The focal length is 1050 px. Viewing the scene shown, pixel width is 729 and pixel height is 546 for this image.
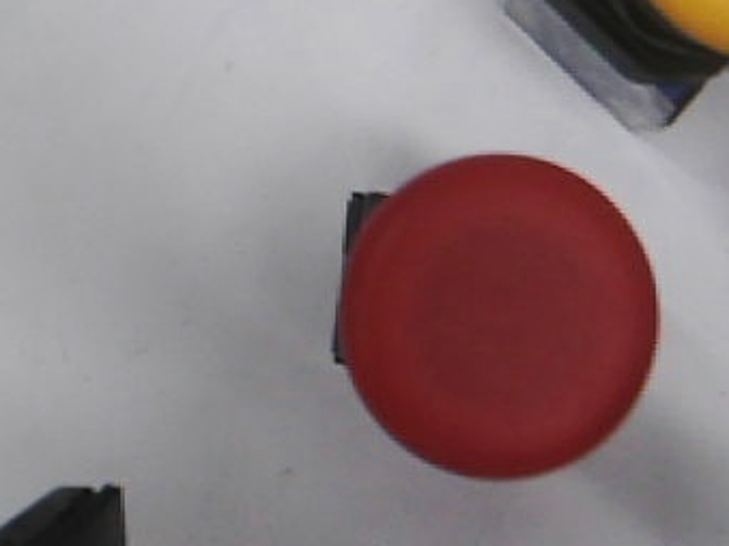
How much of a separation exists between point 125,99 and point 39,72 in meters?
0.01

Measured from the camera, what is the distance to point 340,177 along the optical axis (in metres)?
0.20

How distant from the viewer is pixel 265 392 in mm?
197

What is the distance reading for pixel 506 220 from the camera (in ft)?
0.40

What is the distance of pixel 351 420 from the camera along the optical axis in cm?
19.7

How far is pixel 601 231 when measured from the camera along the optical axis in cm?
12.3

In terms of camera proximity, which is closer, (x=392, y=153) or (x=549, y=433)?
(x=549, y=433)

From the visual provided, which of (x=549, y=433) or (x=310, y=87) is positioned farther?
(x=310, y=87)

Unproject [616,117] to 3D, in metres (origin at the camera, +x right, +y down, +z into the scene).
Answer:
(0.047, -0.029, 0.197)

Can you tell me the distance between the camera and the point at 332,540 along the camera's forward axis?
0.20 m

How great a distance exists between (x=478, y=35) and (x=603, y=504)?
0.09m

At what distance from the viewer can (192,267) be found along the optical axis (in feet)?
0.64

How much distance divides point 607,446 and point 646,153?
57mm

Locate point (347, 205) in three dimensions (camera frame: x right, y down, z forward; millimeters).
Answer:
(-3, -12, 196)

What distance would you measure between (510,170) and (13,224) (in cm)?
10.6

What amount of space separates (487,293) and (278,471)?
88 millimetres

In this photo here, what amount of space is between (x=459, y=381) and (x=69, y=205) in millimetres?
99

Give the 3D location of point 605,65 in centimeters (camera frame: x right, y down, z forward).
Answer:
(4.1, -3.5, 17.8)

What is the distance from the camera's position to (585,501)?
200 millimetres

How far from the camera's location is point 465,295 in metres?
0.12

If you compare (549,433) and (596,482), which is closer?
(549,433)
